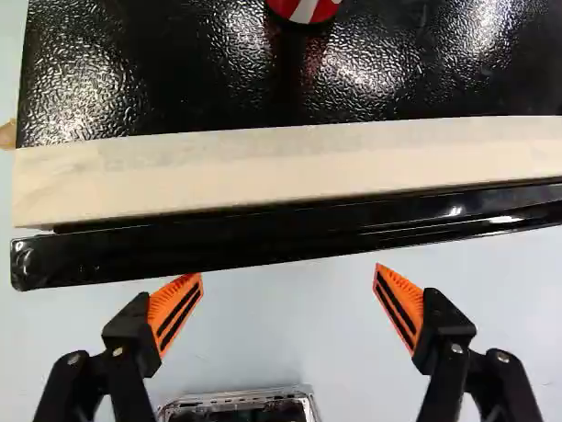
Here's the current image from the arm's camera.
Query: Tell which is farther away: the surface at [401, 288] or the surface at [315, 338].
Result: The surface at [315, 338]
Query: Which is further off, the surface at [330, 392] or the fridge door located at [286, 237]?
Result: The surface at [330, 392]
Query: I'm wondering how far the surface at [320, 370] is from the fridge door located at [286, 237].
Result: 0.968 metres
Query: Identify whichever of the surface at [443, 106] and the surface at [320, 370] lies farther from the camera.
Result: The surface at [320, 370]
